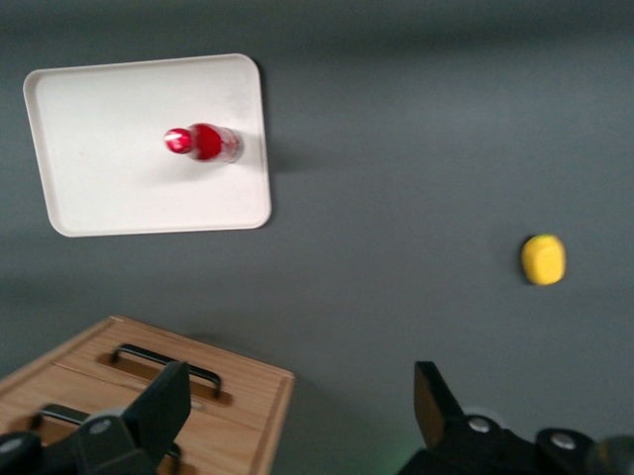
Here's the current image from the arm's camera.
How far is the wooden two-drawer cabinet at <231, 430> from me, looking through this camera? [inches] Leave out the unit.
19.4
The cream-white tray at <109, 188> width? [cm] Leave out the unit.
26.8
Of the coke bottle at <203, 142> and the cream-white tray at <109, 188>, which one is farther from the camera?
cream-white tray
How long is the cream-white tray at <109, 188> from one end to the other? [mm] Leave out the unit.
382
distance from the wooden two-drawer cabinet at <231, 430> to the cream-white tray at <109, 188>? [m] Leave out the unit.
0.428
